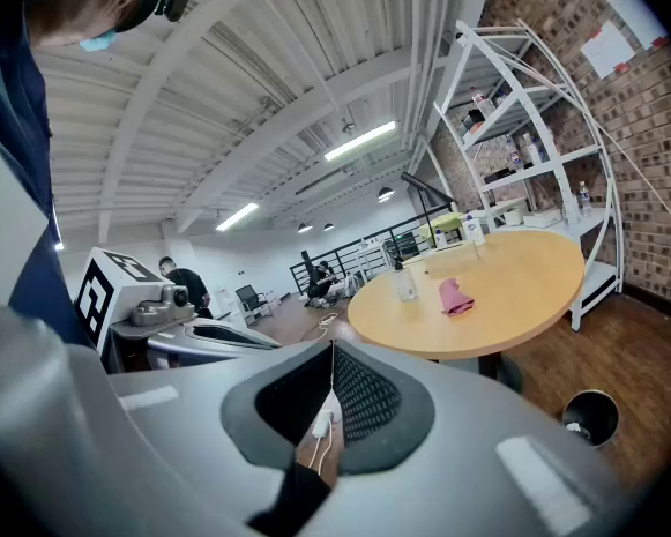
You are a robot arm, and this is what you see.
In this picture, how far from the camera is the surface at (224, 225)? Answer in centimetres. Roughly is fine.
It's about 339 cm away.

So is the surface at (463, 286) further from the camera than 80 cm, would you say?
No

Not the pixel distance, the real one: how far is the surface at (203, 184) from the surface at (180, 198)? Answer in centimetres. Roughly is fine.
66 cm or so.

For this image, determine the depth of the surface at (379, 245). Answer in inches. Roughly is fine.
The surface at (379, 245) sits about 119 in away.

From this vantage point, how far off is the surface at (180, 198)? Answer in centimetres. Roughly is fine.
It's roughly 239 cm from the lens.

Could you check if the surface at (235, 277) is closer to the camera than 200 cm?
No

